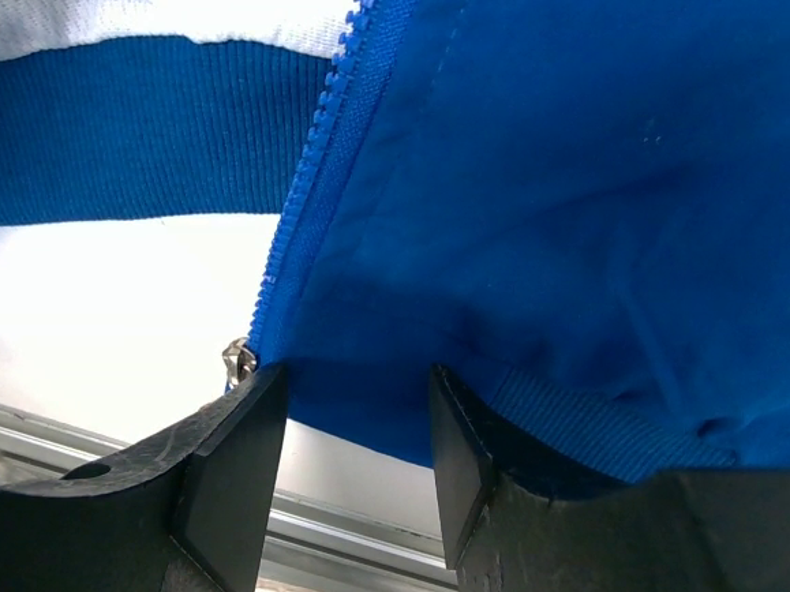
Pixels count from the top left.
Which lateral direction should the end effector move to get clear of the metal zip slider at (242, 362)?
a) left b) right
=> b) right
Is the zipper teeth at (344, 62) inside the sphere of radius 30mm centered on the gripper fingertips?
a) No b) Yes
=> a) No
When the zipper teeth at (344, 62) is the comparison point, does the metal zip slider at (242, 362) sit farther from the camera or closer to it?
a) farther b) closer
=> a) farther
